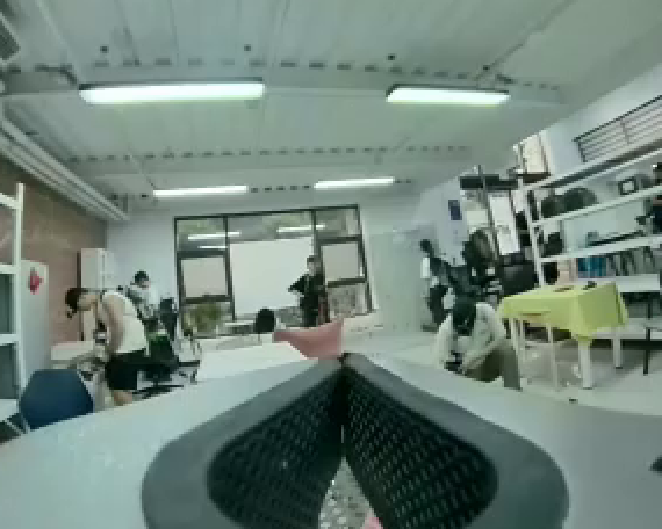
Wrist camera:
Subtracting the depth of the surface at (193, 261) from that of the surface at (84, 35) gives -381 cm.
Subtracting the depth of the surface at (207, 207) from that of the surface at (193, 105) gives -260 cm.
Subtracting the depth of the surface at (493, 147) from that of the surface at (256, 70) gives -244 cm.
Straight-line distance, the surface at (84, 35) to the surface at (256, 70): 125 cm.
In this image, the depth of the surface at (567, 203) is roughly 328 cm.
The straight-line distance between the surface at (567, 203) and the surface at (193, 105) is 389 cm.
